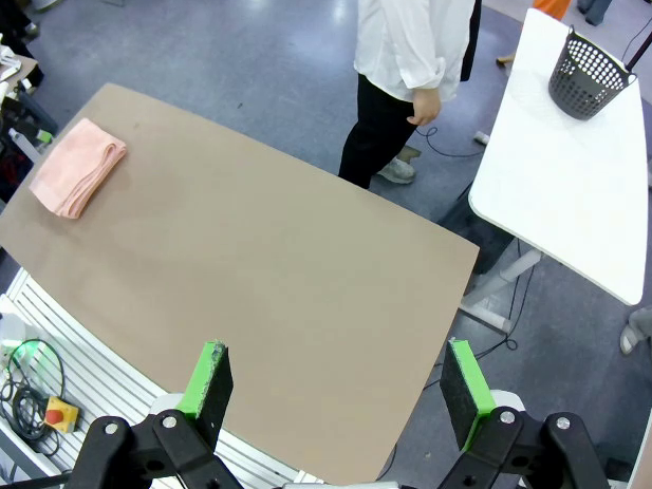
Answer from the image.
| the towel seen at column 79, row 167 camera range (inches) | 34.6 |
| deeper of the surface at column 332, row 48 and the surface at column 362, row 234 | surface at column 332, row 48 |
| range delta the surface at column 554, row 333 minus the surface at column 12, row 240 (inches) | 33.0 |
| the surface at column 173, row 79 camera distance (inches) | 85.5 |
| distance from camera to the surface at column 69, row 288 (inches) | 29.8 |
